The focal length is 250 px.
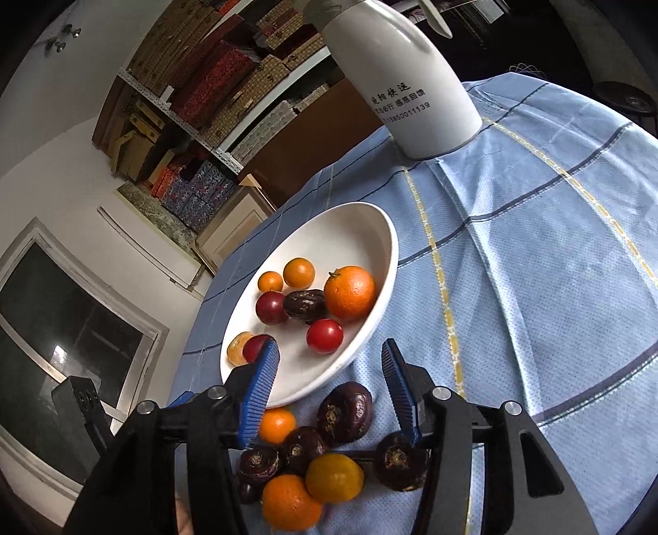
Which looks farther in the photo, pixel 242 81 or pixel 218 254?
pixel 218 254

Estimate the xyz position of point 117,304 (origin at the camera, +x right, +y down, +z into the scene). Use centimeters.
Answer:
(-120.3, 13.3, 104.3)

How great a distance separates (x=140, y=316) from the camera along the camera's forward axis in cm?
112.8

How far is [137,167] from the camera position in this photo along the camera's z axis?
1136mm

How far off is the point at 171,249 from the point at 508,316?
5.565ft

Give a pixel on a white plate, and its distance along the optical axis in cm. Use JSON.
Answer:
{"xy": [370, 231], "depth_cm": 26.6}

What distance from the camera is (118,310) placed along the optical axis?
104.9 cm

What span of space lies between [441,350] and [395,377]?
0.08 m

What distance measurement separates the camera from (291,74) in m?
0.82

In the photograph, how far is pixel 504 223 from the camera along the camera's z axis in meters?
0.17

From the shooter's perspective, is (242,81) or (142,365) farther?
(142,365)

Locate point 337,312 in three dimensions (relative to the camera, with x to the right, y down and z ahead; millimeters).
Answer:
(6, 26, 203)

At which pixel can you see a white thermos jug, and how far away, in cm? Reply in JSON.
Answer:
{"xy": [407, 86], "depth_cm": 22.7}

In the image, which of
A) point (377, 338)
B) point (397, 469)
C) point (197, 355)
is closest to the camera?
point (397, 469)

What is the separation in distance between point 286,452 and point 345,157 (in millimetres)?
567

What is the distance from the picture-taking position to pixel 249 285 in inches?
14.50

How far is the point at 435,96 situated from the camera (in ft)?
0.75

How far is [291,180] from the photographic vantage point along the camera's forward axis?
3.836 feet

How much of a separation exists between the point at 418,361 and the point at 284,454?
128 mm
